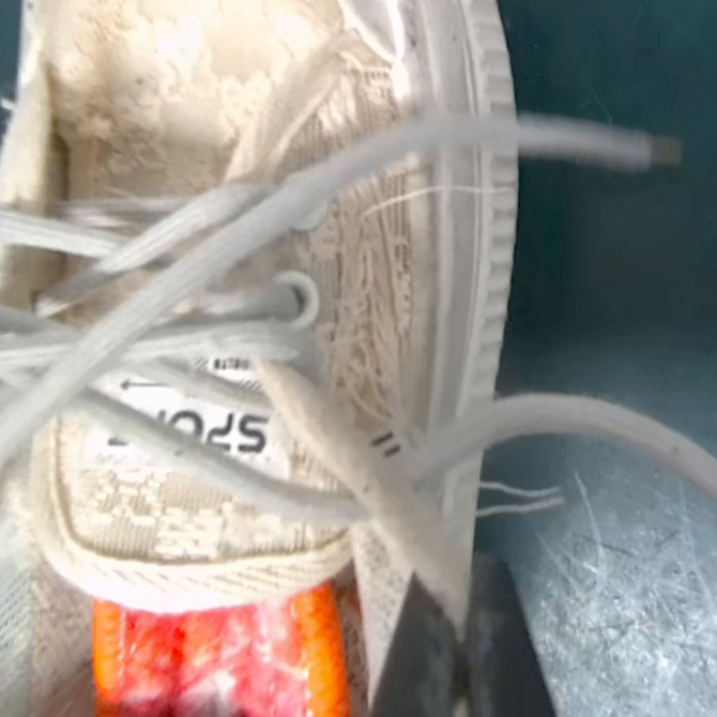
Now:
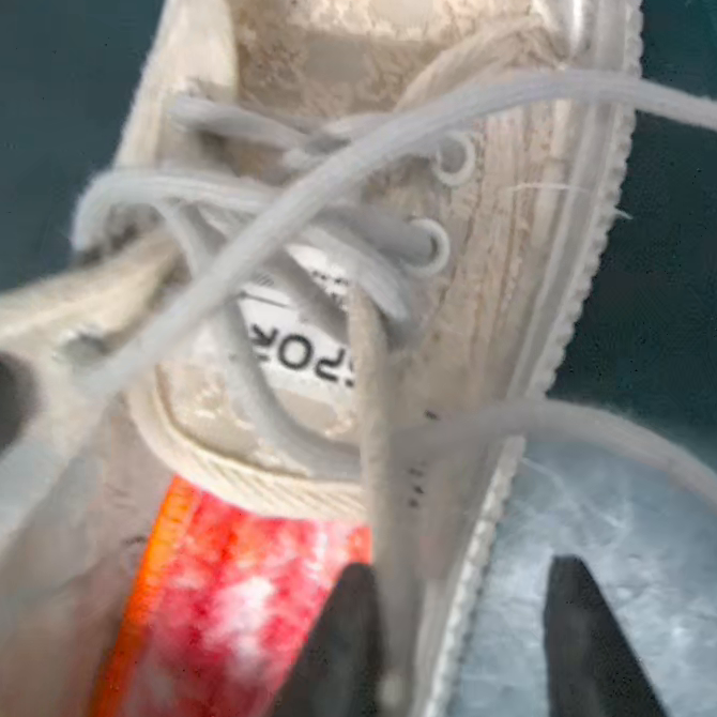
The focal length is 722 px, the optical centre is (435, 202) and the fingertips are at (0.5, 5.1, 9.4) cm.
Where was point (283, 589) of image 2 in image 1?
[243, 679]
